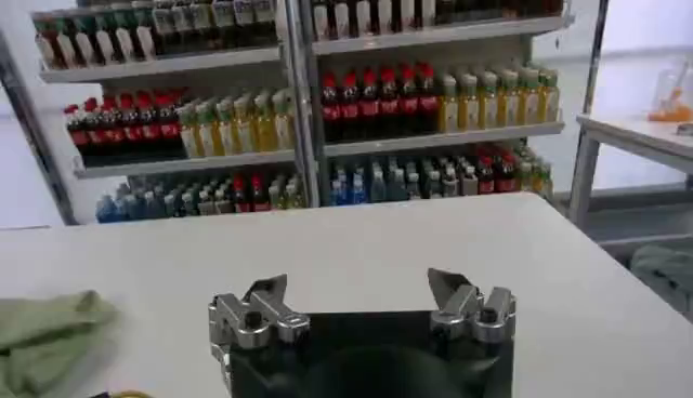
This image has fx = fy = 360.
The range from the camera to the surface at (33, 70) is one hundred eighty-six centimetres.
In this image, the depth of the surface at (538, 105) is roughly one hundred twenty-nine centimetres.
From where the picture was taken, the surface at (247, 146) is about one hundred thirty-six centimetres away.
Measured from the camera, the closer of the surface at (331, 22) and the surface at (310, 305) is the surface at (310, 305).
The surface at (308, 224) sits sixty-two centimetres from the camera.
